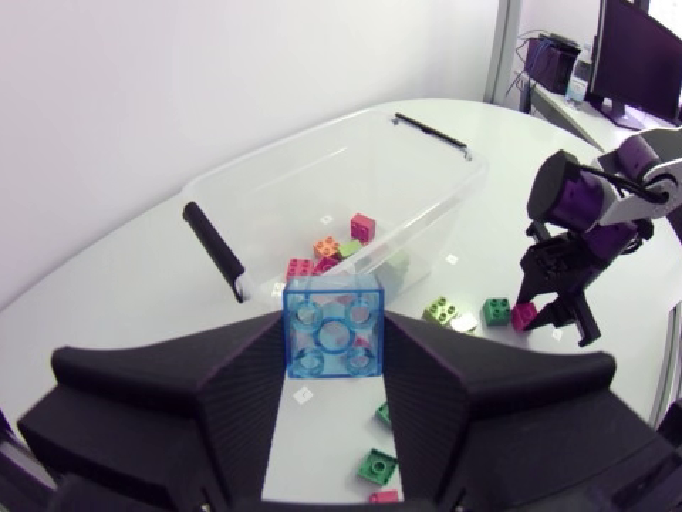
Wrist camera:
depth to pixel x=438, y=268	0.45 meters
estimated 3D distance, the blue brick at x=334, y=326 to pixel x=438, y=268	0.37 meters
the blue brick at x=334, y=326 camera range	0.10 meters
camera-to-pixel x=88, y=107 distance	0.36 meters
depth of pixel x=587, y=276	0.26 meters
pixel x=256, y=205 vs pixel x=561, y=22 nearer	Pixel x=256, y=205
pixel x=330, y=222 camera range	0.45 meters
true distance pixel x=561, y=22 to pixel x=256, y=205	1.93 meters
